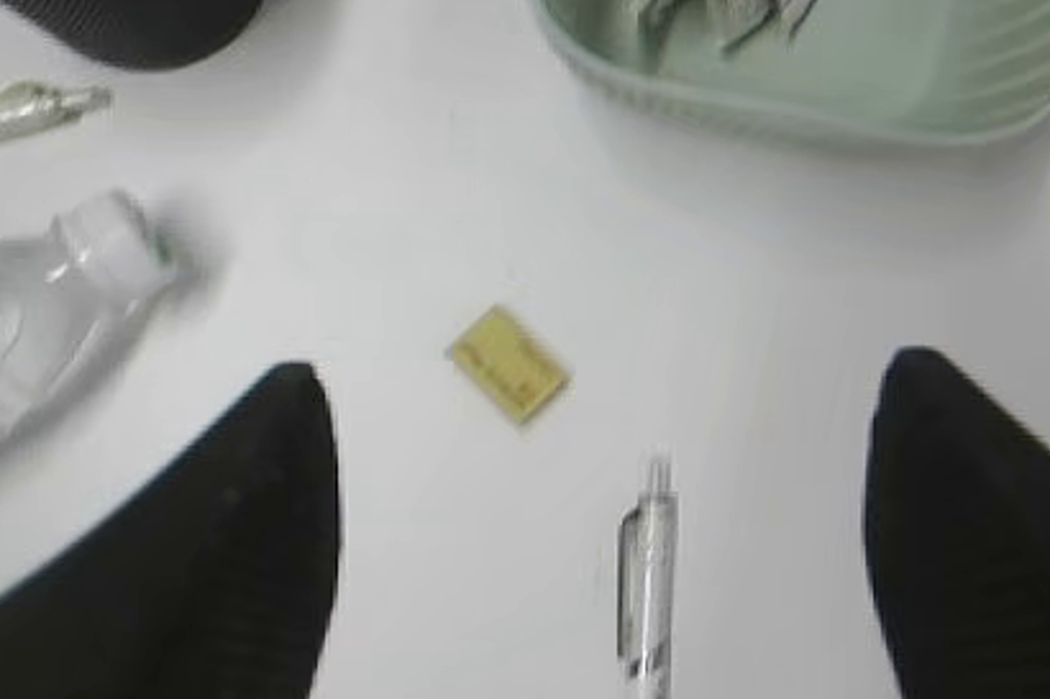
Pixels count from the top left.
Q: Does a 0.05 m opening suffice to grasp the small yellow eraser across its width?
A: Yes.
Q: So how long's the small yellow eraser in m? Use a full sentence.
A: The estimate for the length of the small yellow eraser is 0.032 m.
